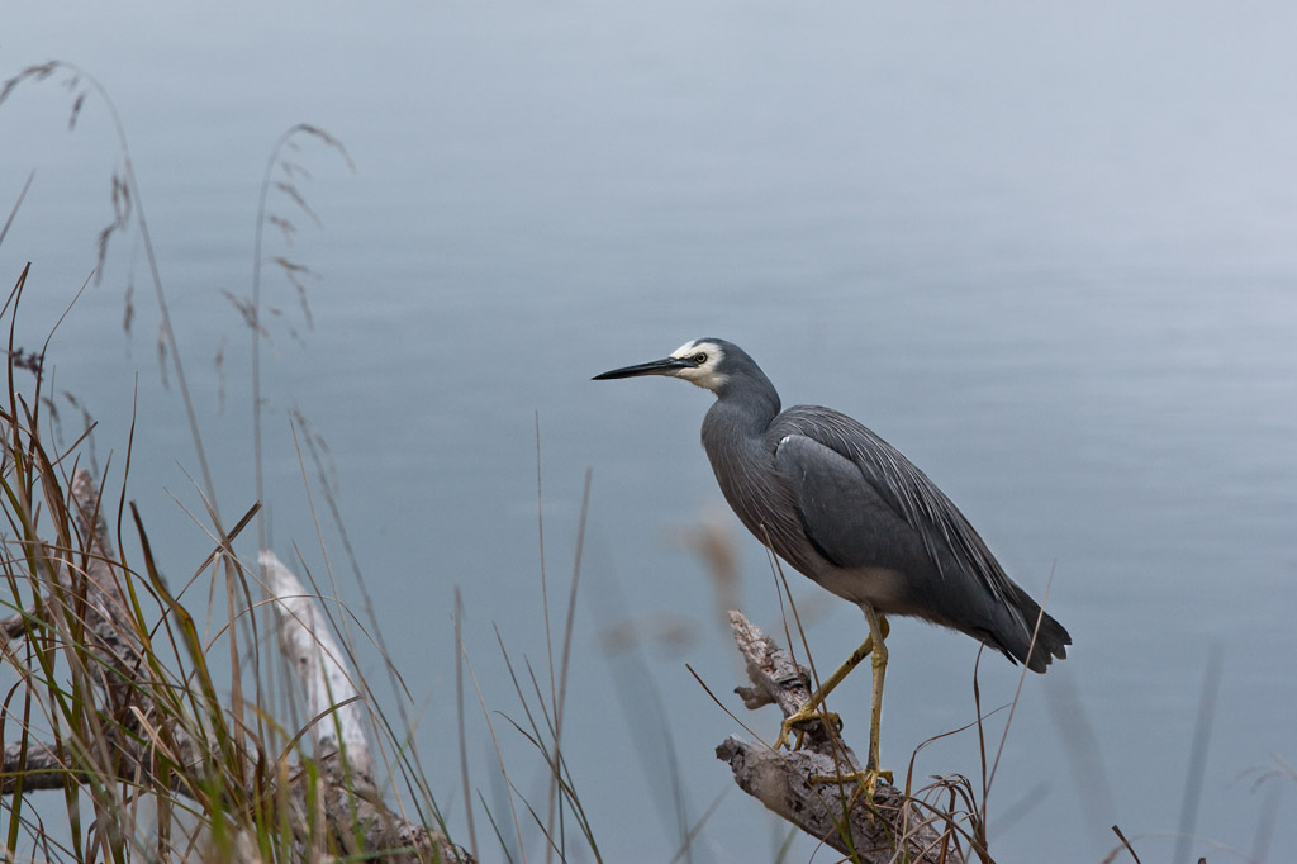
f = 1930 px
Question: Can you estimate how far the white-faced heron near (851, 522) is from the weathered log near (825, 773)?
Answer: 0.27 m

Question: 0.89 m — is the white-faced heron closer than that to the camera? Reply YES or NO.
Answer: NO

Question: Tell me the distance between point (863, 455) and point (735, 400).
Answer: 0.13 m

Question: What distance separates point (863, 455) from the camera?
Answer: 1.75 m

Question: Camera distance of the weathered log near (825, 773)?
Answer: 1.55 m

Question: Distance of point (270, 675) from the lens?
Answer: 1.14 m

